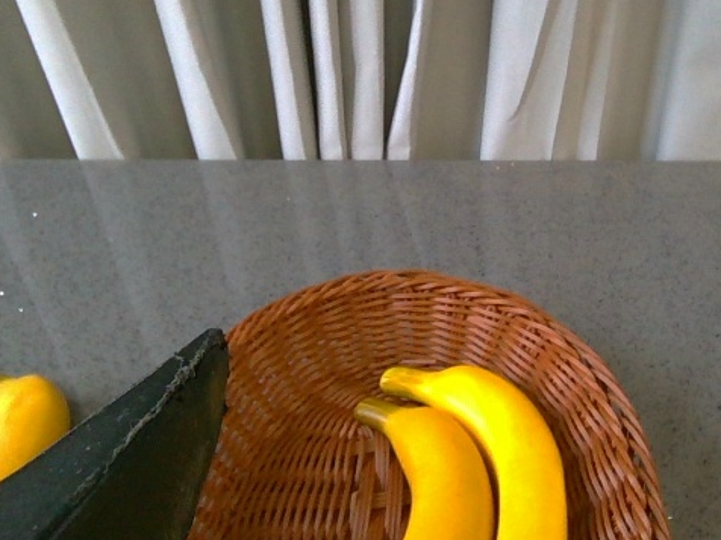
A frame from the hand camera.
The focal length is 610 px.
1. Robot, is the wicker basket seen at 305,490 under 100 millimetres from your finger tips?
no
2. remaining fingertip advance to the yellow banana seen at 450,521 in mm?
83 millimetres
